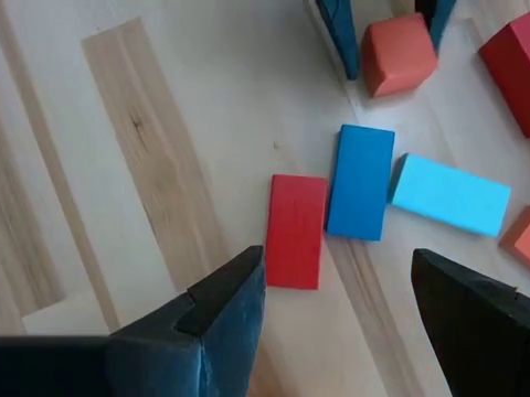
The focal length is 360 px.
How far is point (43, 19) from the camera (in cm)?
20.7
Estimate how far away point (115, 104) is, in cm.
20.6
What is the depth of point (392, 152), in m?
0.192
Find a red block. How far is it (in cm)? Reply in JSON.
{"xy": [519, 56], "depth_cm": 18.5}
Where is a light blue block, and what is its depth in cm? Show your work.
Position in the image: (451, 196)
Edges: (398, 178), (504, 214)
Size in pixels = sqrt((504 - 398)^2 + (214 - 178)^2) = 112 px
Physical size ≈ 6.0 cm
Depth = focal length * physical size / size in pixels = 360 * 6.0 / 112 = 19.3 cm
